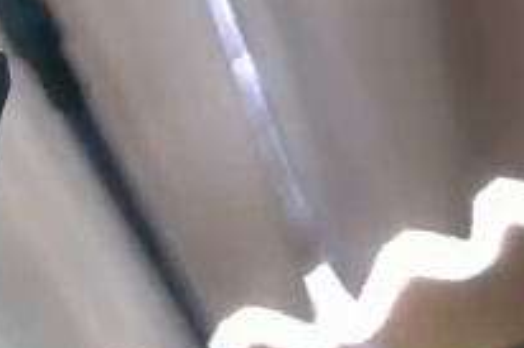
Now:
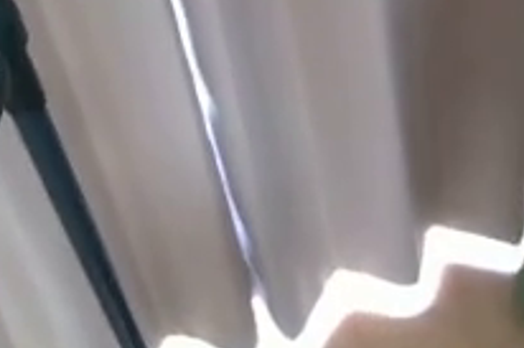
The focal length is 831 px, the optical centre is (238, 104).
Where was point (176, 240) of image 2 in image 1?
[232, 219]
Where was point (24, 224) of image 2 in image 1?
[81, 212]
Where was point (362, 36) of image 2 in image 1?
[403, 3]
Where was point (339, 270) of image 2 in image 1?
[396, 235]
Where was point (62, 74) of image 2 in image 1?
[105, 66]
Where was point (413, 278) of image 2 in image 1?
[473, 240]
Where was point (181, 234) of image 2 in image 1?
[237, 214]
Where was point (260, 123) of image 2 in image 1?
[306, 98]
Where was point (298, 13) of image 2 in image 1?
out of view
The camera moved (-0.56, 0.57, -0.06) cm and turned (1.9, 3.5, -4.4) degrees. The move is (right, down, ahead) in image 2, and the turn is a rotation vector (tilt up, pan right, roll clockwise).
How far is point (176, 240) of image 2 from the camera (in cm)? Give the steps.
In image 1: (232, 219)
Lens distortion: small
Without the rotation = (232, 219) rotated by (-1.9, -3.5, 4.4) degrees = (171, 245)
Parallax in x = 171 - 176 = -5 px, too small to triangulate
Depth by eye ≈ 88.5 cm
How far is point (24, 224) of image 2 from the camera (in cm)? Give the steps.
In image 1: (81, 212)
Lens distortion: small
Without the rotation = (81, 212) rotated by (-1.9, -3.5, 4.4) degrees = (18, 227)
Parallax in x = 18 - 24 = -6 px, too small to triangulate
Depth by eye ≈ 81.1 cm
